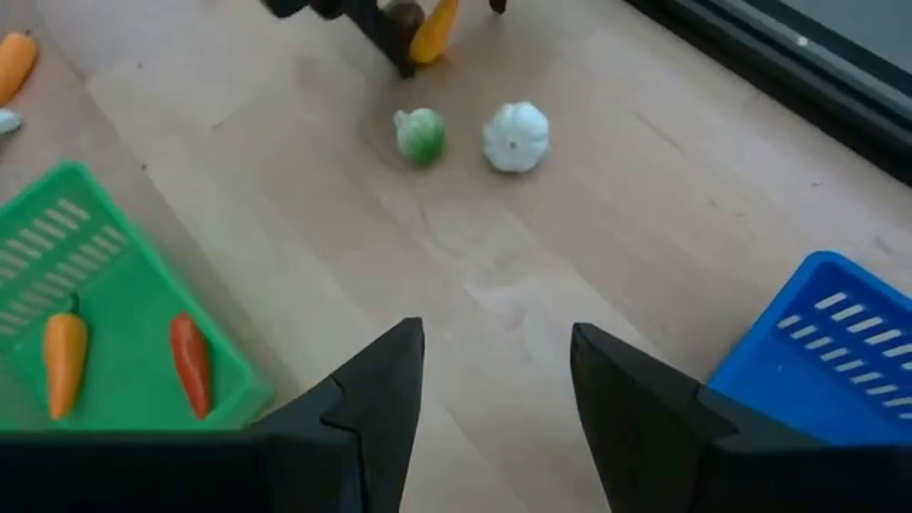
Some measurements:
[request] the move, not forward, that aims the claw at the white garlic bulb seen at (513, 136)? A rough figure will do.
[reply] 2 centimetres right, 3 centimetres up
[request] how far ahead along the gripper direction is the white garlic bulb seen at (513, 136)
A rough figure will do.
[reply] 15 centimetres
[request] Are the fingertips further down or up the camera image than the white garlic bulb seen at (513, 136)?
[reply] down
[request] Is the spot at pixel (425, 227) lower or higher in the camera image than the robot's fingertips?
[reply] higher
